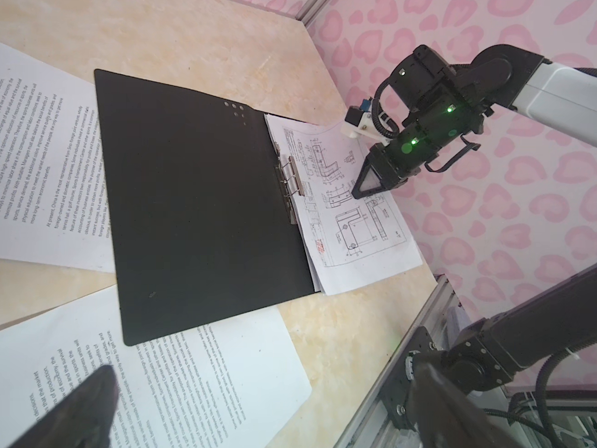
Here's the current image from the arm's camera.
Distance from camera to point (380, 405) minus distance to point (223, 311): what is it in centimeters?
13.3
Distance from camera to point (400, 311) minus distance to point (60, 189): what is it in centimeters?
34.2
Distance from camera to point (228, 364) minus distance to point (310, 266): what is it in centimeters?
-13.6
